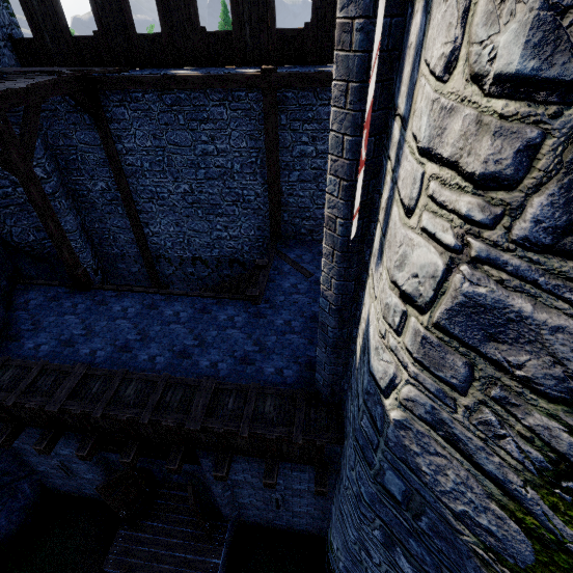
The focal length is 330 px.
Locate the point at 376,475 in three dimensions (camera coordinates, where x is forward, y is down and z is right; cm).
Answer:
(408, 230, 108)

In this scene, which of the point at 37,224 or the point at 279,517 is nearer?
the point at 279,517

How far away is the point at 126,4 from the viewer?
8761 mm

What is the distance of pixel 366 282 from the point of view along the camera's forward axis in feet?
14.3

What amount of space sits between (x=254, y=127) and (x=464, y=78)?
8.69 meters

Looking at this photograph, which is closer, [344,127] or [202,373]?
[344,127]

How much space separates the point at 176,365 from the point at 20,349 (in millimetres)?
4040

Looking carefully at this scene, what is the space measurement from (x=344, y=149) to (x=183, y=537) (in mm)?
10636

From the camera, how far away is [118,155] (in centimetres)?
1049

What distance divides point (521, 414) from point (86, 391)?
25.3 feet

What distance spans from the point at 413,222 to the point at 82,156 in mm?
11867

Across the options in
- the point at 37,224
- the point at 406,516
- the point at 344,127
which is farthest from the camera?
the point at 37,224

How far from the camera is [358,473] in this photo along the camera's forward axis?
4708mm

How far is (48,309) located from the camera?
904 centimetres

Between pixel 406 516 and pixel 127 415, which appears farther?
pixel 127 415

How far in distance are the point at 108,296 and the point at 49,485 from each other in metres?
6.50

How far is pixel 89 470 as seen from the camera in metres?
8.97

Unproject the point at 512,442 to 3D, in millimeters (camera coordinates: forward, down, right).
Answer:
(2270, 1045, 1509)

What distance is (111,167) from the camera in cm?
1071

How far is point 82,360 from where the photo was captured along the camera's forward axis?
25.2ft

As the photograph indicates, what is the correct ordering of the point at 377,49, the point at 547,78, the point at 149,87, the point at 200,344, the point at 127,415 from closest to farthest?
the point at 547,78 < the point at 377,49 < the point at 127,415 < the point at 200,344 < the point at 149,87

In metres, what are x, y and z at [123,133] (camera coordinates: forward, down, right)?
(10.03, -4.70, -5.03)

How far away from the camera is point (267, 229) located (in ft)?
37.9
